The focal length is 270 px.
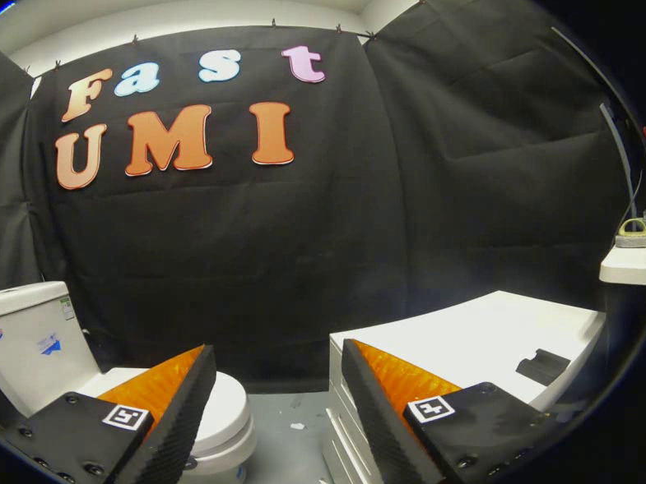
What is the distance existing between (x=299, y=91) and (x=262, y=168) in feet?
1.705

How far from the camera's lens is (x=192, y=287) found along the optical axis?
3.619 ft

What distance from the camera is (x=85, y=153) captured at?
840mm

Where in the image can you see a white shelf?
(633, 264)

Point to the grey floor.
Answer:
(290, 443)

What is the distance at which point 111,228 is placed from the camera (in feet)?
3.136

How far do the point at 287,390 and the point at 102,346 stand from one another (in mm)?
1138

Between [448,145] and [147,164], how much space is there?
134.9 cm

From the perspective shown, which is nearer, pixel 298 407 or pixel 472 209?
pixel 472 209

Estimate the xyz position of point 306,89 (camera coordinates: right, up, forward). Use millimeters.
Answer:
(-47, 886, 1130)

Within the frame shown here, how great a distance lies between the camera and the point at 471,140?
0.874 metres

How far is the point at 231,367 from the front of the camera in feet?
3.976

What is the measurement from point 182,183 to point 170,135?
0.277 m

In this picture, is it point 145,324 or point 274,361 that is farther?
point 274,361

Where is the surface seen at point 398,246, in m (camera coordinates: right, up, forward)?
(0.380, -0.030, 1.287)

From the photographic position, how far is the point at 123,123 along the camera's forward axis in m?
0.884

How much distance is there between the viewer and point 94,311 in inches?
38.13

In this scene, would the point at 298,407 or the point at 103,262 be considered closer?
the point at 103,262

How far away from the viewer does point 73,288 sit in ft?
3.075
